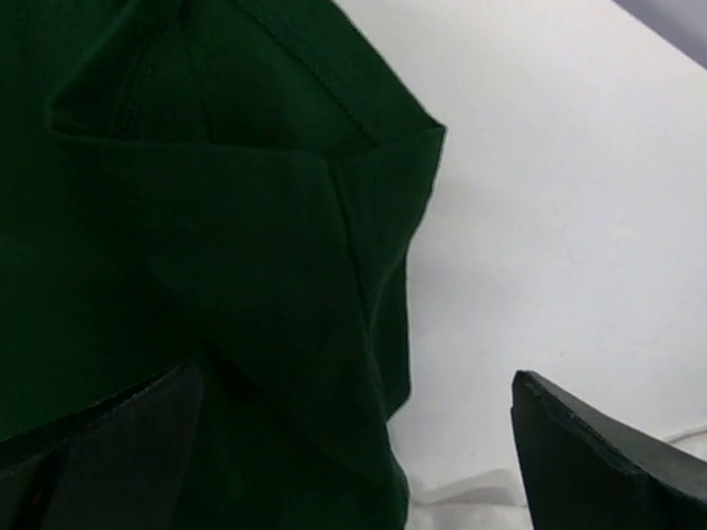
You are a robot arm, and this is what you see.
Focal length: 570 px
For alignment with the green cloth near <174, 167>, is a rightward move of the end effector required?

no

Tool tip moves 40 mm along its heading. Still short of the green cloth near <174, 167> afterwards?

yes

